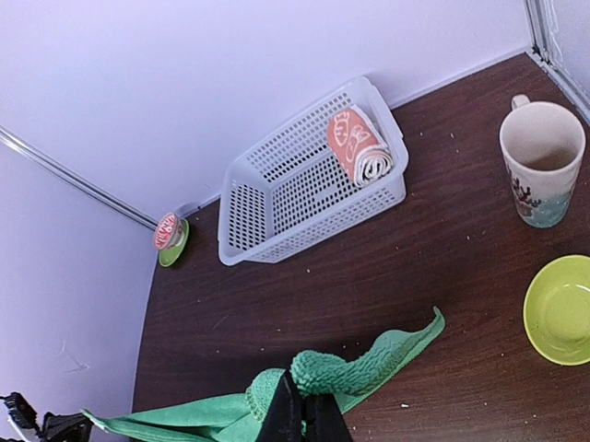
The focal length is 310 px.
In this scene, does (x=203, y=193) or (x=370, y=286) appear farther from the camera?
(x=203, y=193)

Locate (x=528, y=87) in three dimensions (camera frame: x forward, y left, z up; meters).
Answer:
(0.402, -0.392, 0.226)

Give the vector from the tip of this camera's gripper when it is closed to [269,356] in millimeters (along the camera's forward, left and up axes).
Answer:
(397, 52, -176)

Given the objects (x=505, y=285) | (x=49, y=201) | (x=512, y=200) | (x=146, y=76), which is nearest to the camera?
(x=505, y=285)

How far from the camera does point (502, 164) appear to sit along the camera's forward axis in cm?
38.7

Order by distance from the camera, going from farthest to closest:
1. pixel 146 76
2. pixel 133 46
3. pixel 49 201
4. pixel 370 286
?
pixel 49 201 > pixel 146 76 > pixel 133 46 > pixel 370 286

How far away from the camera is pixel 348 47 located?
504 millimetres

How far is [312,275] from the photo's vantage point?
0.52m

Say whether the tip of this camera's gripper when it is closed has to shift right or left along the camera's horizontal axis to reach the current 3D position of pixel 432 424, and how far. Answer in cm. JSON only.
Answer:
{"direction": "right", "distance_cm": 15.7}

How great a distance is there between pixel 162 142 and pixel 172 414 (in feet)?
1.99

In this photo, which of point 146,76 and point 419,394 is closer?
point 419,394

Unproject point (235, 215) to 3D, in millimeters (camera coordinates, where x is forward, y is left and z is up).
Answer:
(588, 122, 8)

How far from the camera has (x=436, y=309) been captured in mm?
358

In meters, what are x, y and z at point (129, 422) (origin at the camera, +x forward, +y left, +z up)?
(0.334, 0.242, -0.289)

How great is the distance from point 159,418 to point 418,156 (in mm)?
557

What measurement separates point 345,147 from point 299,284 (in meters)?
0.25

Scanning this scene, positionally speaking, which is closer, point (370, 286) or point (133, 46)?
point (370, 286)

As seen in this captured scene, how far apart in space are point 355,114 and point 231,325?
1.494 feet

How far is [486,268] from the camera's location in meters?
0.34

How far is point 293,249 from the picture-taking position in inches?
20.69

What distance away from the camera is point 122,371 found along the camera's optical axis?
719mm

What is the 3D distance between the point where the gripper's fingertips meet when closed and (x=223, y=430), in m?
0.29

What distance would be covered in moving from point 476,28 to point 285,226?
534mm

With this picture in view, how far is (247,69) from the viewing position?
1.797 feet

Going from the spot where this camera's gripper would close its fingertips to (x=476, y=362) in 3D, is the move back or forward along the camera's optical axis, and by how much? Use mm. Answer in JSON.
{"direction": "forward", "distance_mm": 208}

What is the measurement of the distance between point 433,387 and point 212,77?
2.093 ft

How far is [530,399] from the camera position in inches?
9.38
